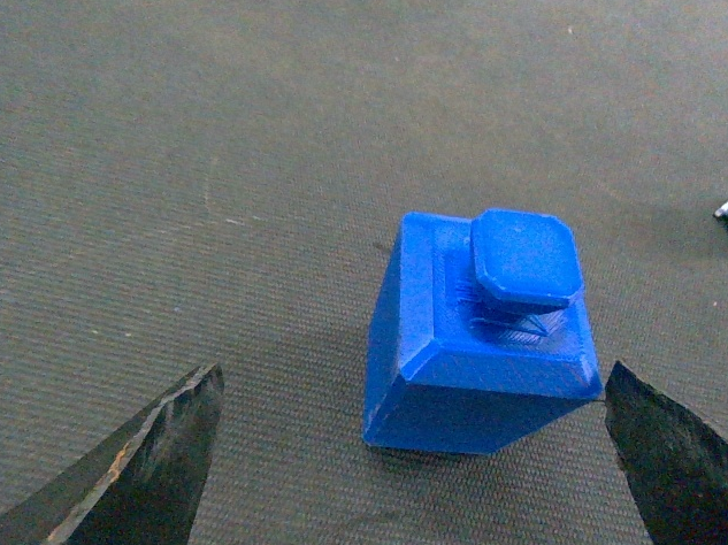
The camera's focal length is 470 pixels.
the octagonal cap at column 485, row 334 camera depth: 10.0 cm.
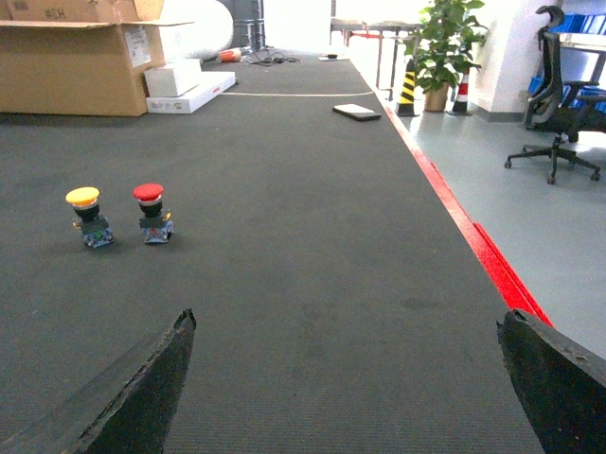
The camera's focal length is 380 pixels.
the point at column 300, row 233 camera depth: 56.3 cm.
